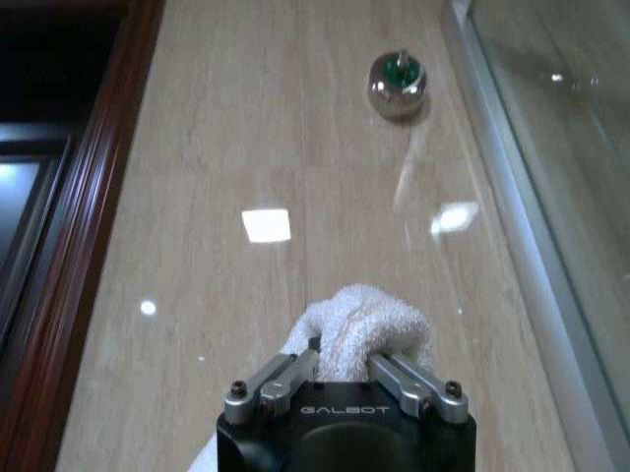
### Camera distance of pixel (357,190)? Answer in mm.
approx. 405 mm

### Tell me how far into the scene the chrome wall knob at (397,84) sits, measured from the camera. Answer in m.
approx. 0.454 m

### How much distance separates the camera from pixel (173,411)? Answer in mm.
approx. 305 mm

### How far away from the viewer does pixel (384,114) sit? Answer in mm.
approx. 459 mm

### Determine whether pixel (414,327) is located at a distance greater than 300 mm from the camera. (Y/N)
N

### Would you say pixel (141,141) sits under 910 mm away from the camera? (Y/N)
Y

